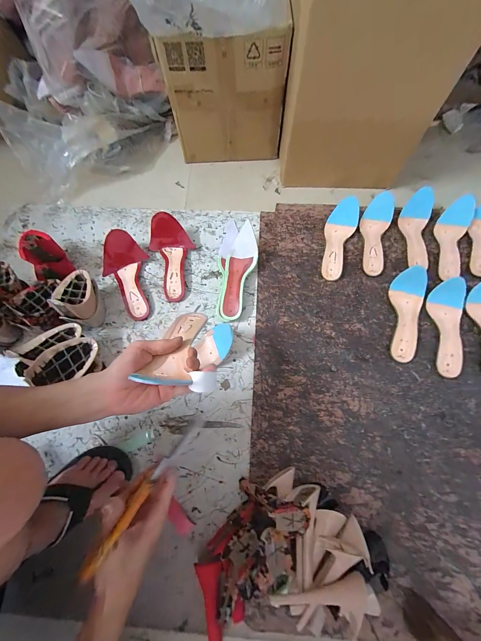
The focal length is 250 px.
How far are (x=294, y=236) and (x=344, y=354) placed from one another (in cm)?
33.9

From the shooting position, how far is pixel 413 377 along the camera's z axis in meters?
0.545

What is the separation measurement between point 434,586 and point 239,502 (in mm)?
357

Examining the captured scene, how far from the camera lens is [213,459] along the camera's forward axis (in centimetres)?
50.5

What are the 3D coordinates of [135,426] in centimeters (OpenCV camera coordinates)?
(-22.5, 22.7, 53.3)

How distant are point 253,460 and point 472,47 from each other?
2.911 ft

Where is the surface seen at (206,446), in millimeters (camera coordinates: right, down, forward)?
(-71, 261, 514)

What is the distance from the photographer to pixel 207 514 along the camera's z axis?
18.80 inches

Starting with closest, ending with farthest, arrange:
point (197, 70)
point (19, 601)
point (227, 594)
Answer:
point (227, 594), point (19, 601), point (197, 70)

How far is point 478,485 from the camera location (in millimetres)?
475

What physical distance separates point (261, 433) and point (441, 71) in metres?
0.826

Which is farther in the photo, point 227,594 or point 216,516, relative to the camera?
point 216,516

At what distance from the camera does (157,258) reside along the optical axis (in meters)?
0.670

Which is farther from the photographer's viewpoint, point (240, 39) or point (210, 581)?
point (240, 39)

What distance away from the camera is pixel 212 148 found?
739 mm

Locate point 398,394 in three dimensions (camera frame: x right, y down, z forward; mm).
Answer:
(340, 159, 535)

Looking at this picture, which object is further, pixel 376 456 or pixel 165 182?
pixel 165 182

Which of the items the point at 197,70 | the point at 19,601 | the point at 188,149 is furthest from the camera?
the point at 188,149

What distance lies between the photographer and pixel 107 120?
2.185 ft

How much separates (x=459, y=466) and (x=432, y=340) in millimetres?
255

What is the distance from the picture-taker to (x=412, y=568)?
0.439 meters

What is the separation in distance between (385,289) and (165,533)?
712mm

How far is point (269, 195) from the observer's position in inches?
29.72
